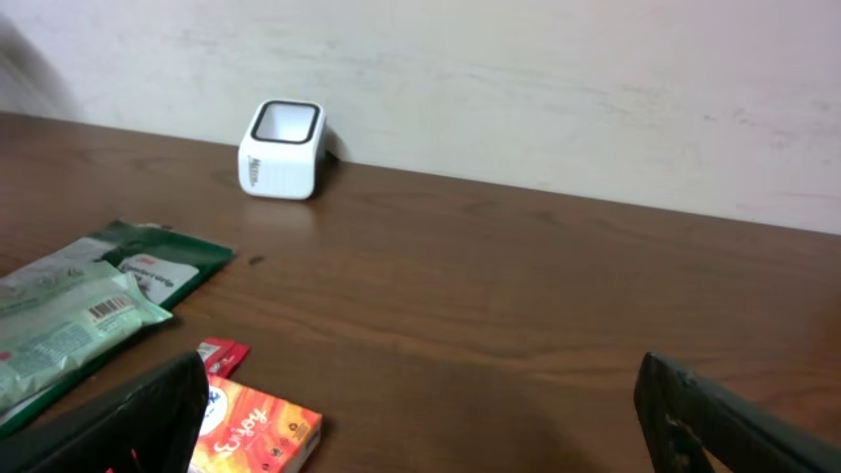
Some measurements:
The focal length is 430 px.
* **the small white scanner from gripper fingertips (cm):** 44
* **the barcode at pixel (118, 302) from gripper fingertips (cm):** 29
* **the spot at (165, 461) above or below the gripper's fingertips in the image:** below
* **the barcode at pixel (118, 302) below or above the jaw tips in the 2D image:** above
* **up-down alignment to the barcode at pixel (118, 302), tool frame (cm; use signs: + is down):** 9
